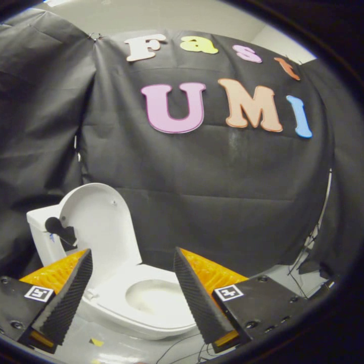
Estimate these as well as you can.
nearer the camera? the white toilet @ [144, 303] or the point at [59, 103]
white toilet @ [144, 303]
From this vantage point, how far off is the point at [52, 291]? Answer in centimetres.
5.0
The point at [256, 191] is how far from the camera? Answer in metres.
0.761
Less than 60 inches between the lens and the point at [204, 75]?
yes
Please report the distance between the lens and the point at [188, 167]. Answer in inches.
30.1
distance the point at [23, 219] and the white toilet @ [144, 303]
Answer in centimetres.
58.8
